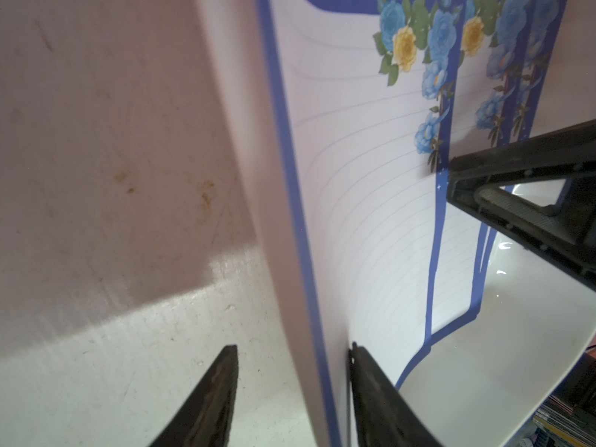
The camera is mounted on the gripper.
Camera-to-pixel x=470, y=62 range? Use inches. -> 4.8
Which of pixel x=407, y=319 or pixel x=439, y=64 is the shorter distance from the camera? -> pixel x=439, y=64
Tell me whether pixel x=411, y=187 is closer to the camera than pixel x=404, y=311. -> yes
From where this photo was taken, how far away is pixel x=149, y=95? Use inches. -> 3.2
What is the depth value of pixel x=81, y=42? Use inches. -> 2.8
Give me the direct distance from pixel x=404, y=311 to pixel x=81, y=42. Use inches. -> 7.8
